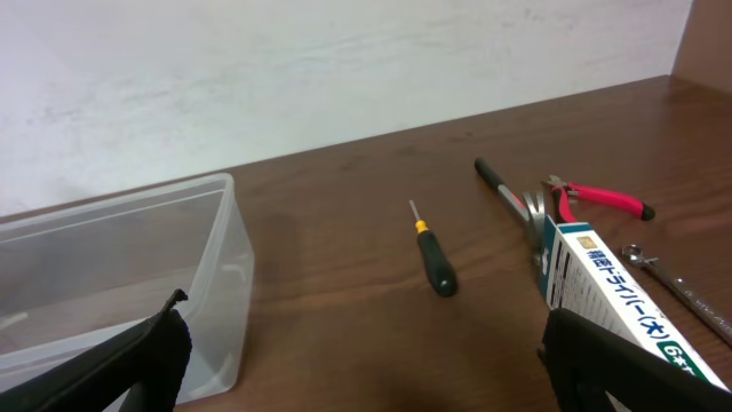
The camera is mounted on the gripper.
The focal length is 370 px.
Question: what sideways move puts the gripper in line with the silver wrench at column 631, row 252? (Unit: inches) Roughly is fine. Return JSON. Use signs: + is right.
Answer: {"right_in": 9}

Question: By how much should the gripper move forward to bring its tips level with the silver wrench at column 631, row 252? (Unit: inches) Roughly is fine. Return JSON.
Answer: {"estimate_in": 8}

